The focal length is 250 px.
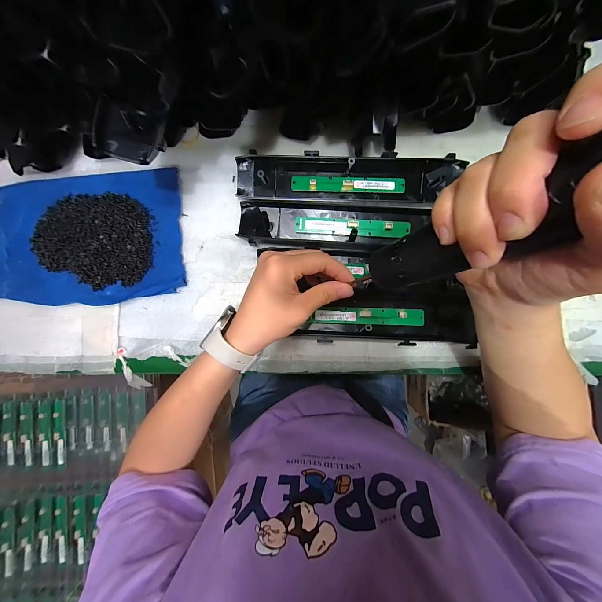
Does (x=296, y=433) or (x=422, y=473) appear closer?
(x=422, y=473)

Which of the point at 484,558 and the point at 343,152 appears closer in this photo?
the point at 484,558

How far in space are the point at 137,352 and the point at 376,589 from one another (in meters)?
0.323

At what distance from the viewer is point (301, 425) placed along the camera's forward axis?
1.085 feet

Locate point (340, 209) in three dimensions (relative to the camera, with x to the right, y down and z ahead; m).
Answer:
(0.050, -0.115, 0.318)

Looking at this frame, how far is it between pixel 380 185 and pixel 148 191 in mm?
296

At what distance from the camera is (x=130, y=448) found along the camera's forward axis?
11.20 inches

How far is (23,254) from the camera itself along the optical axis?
0.329 meters

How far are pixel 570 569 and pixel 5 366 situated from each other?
1.922ft

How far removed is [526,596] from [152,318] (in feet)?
1.323

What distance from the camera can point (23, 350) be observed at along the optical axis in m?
0.323

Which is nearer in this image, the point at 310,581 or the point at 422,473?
the point at 310,581

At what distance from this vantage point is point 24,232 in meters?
0.330

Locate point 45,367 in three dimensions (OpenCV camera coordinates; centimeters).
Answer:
(-32.8, 8.5, 32.6)

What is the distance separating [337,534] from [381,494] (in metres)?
0.052

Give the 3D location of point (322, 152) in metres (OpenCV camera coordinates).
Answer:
(0.028, -0.193, 0.332)

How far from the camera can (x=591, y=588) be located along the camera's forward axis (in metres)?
0.157

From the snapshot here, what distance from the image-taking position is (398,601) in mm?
158

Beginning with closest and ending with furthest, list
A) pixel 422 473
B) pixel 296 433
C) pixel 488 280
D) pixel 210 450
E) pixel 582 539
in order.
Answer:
pixel 488 280
pixel 582 539
pixel 422 473
pixel 296 433
pixel 210 450

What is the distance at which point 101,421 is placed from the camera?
1.752ft

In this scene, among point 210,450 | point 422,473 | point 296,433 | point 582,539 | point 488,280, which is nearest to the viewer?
point 488,280

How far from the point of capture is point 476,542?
189mm

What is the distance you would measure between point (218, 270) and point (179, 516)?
259 mm
